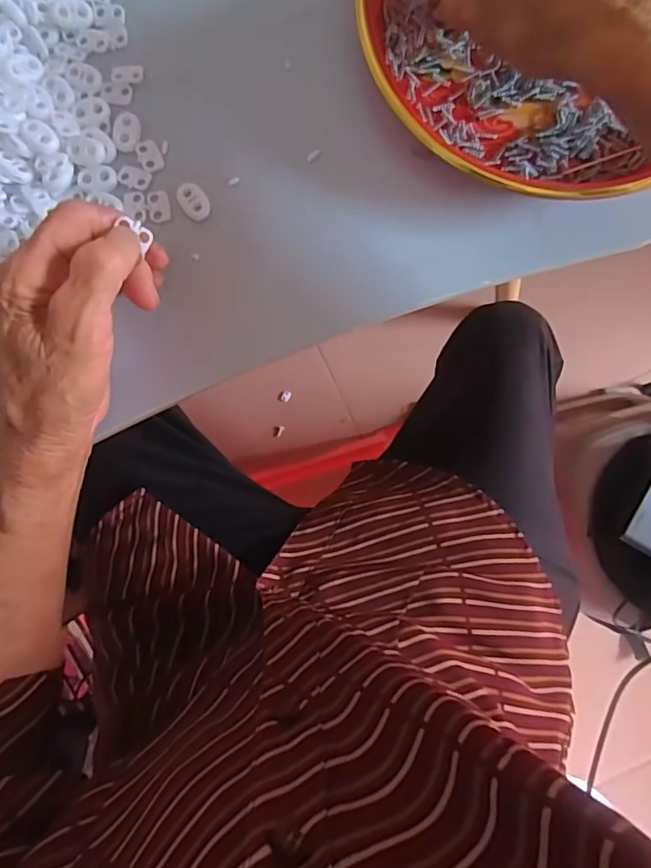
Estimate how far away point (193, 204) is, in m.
0.300
